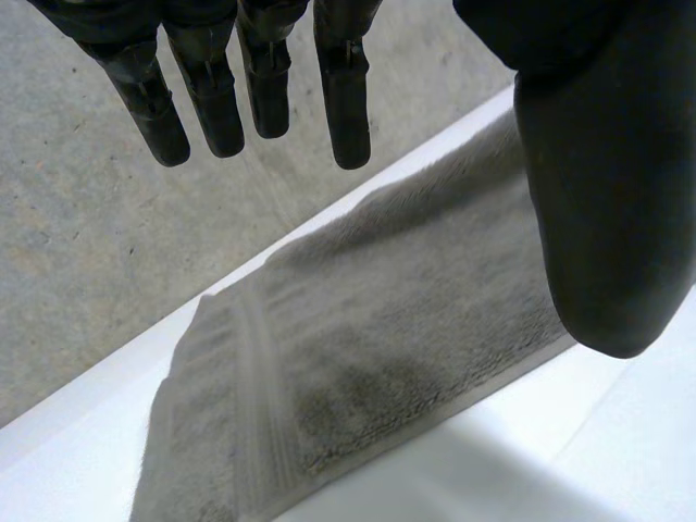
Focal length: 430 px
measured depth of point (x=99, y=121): 53.1 cm
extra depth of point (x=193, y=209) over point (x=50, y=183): 8.2 cm
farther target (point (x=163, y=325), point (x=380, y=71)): point (x=380, y=71)
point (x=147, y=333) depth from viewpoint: 56.5 cm
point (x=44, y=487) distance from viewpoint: 34.1 cm
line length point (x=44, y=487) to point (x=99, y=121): 41.2 cm
